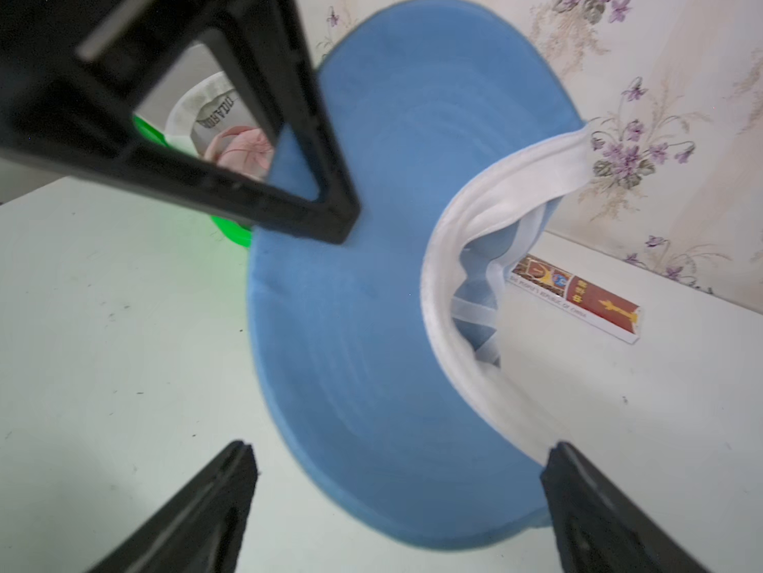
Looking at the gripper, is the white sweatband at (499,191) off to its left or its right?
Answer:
right
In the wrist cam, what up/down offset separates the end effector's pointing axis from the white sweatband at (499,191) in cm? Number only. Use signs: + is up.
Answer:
4.9
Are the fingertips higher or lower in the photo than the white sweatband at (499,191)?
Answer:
lower
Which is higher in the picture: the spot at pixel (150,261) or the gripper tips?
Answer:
the spot at pixel (150,261)
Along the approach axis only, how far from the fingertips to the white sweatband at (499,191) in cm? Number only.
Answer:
7.9
